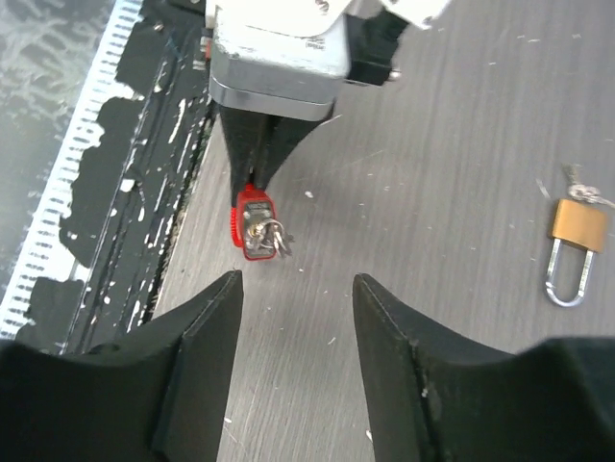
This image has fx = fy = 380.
How far would my fingertips travel in a straight line to get to the brass padlock at (x=577, y=226), in m?
Approximately 0.400 meters
How far must the end effector move forward until its tips are level with the key at (x=278, y=236), in m?
Approximately 0.046 meters
I need to line up with the key at (x=278, y=236). How far sideways, in m?
0.011 meters to the left
